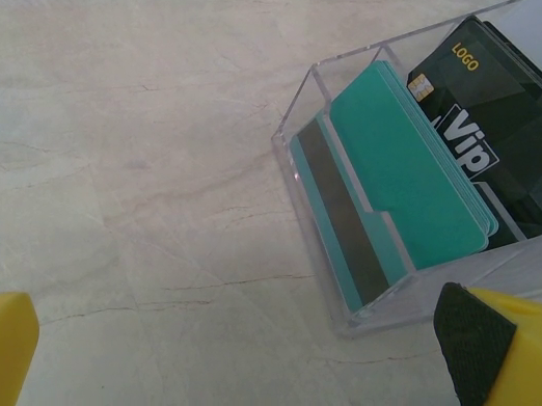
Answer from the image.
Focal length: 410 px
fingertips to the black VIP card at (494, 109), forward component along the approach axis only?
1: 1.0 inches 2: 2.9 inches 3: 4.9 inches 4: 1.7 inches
2: 2.9 inches
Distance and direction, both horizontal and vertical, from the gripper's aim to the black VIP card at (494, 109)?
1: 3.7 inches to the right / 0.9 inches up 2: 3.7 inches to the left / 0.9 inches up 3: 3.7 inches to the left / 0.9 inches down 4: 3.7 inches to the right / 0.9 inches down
1: 3.7 inches to the right / 0.9 inches up
